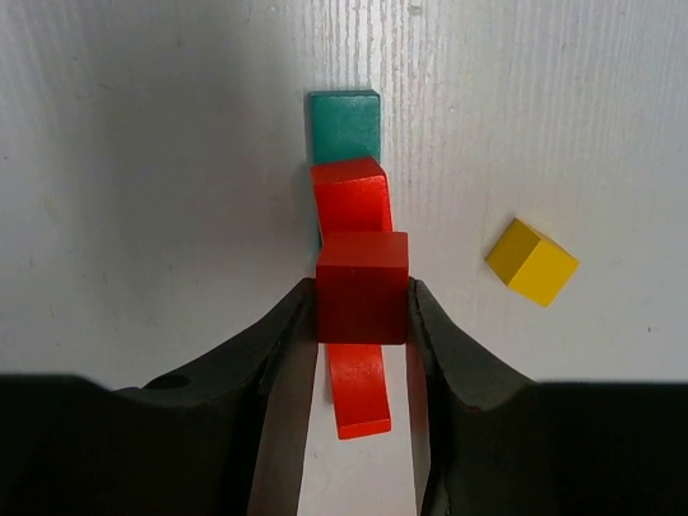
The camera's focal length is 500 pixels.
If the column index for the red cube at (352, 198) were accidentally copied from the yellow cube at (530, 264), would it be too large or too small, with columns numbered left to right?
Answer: too large
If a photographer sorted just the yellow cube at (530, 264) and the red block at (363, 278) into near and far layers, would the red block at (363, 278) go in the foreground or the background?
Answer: the foreground
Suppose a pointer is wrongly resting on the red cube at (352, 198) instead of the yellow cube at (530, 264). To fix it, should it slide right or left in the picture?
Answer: right
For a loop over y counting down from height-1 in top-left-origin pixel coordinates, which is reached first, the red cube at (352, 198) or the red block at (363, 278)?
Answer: the red block
